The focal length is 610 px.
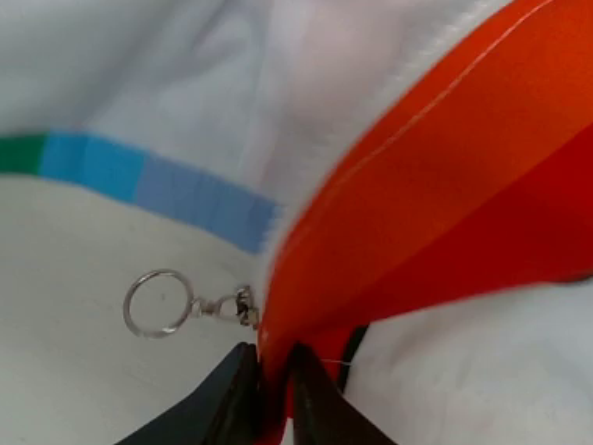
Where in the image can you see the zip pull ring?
(159,302)

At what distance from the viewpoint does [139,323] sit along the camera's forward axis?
9.92 inches

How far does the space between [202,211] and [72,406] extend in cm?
11.2

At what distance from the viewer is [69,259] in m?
0.247

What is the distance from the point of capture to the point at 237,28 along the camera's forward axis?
216mm

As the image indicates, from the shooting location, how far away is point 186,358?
0.834 ft

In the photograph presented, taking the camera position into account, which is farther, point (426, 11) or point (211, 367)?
point (211, 367)

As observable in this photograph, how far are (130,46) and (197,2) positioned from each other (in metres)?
0.028

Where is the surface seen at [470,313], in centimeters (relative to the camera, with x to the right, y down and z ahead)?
(6.8, 3.6, 23.6)

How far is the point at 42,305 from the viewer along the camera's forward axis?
254 mm

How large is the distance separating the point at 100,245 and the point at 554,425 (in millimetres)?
201

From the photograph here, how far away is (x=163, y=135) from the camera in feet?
0.750

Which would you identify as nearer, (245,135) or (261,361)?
(261,361)

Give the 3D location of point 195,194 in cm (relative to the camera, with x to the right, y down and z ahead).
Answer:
(-3.8, -1.0, 23.4)

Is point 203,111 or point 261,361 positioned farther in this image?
point 203,111

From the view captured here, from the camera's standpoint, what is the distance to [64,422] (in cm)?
26.9

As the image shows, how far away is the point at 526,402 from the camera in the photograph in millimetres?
245

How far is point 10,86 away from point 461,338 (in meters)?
0.196
